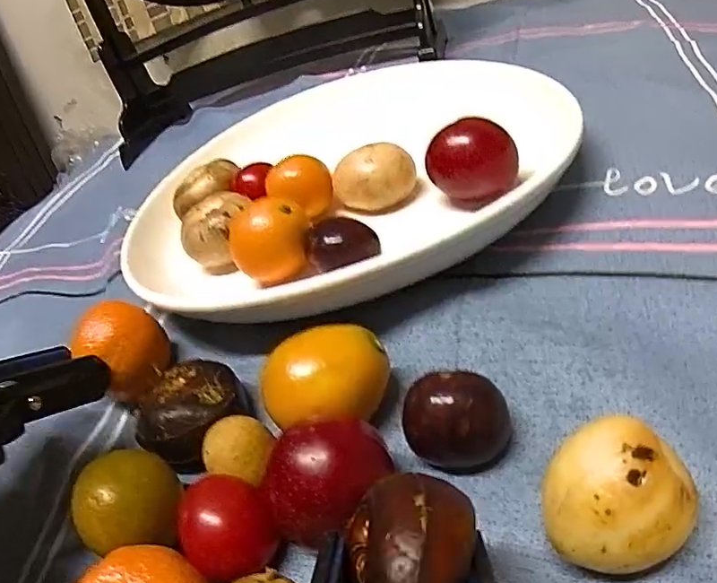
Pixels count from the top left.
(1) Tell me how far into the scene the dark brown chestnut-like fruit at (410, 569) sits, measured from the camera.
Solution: ~3.4in
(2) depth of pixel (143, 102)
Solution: ~23.6in
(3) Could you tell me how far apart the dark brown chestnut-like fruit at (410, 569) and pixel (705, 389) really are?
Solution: ~4.5in
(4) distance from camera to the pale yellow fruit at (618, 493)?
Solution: ~4.1in
